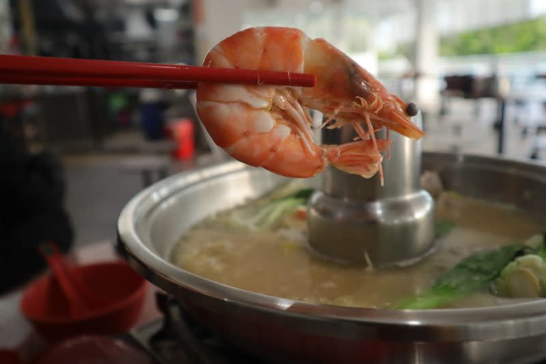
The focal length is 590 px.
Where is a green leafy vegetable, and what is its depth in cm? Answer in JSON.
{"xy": [464, 278], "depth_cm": 41.6}
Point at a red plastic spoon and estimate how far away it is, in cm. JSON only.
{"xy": [71, 283], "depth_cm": 55.5}
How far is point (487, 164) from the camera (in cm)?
60.0
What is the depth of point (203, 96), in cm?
34.0
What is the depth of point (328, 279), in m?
0.445
